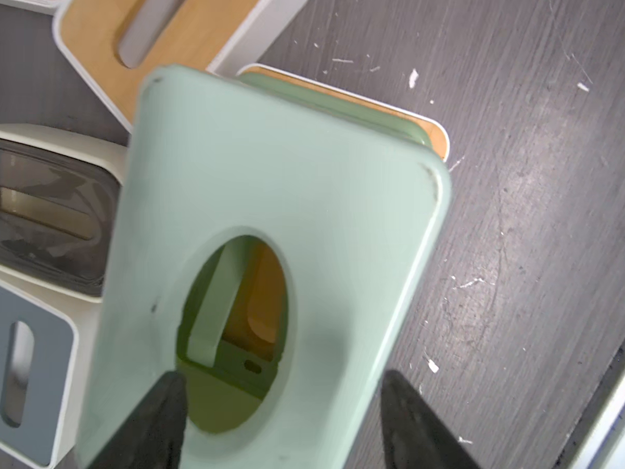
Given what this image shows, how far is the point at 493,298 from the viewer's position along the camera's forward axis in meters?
0.309

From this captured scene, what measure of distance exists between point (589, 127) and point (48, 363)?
480 mm

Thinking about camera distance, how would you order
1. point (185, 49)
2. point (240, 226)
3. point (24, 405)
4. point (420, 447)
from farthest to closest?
1. point (24, 405)
2. point (185, 49)
3. point (240, 226)
4. point (420, 447)

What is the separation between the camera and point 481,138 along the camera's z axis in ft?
0.917

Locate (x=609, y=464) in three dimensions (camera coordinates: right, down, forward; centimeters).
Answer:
(23.7, 17.2, 33.2)

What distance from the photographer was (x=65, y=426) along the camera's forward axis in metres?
0.329

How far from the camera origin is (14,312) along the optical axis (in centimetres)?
30.3

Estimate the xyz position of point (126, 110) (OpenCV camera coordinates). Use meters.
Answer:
(-0.144, -0.090, 0.248)

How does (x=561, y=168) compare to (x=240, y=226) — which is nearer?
(x=240, y=226)

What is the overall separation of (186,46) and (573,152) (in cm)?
29.3

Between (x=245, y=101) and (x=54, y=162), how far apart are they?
239 millimetres

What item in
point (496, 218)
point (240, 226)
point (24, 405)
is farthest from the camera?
point (24, 405)

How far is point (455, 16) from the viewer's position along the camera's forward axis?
10.26 inches

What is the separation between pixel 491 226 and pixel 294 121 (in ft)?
0.794

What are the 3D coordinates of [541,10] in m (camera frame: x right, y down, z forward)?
(0.162, -0.151, 0.254)

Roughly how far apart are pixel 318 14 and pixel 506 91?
0.153 meters

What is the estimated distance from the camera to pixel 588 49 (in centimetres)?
25.7

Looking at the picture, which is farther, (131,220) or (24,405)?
(24,405)

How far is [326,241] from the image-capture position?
0.112 meters

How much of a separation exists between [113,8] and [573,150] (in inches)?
14.00

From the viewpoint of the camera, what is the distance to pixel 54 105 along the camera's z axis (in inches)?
12.46

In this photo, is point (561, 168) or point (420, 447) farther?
point (561, 168)

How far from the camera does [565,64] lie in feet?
0.855
